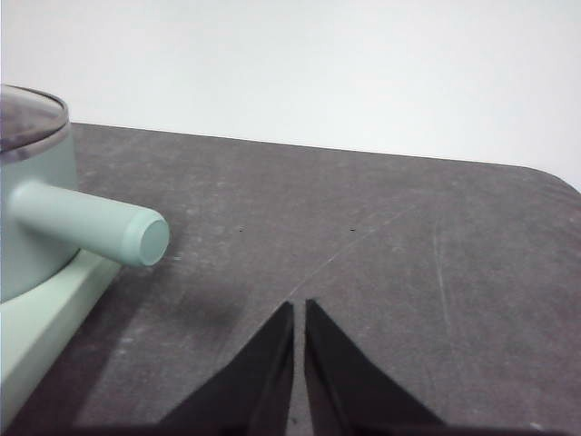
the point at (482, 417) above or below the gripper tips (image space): below
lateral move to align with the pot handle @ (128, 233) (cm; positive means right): -8.4
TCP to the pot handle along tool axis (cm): 8.1
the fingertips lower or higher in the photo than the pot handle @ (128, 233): lower
